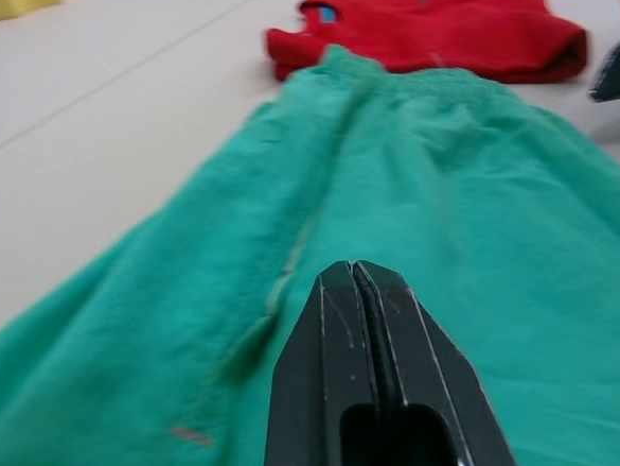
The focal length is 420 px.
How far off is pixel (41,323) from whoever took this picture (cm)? 10.9 centimetres
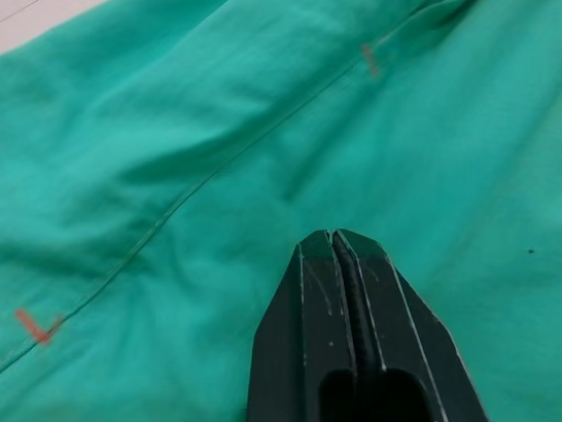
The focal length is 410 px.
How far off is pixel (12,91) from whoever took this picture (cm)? 9.8 centimetres
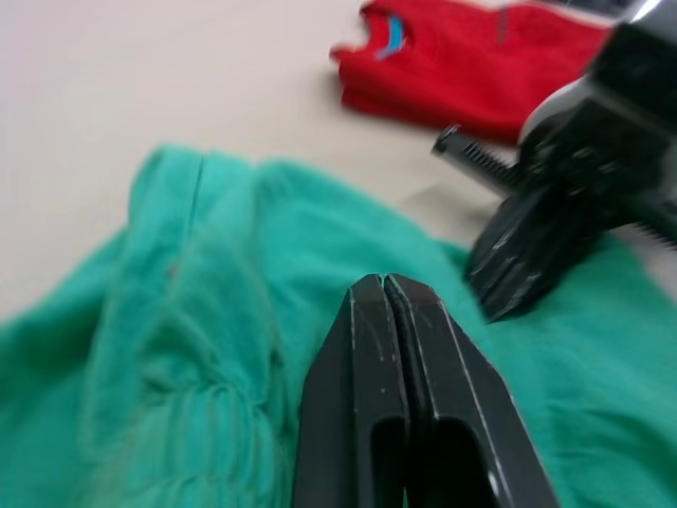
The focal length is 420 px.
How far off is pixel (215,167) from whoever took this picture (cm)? 13.5 centimetres
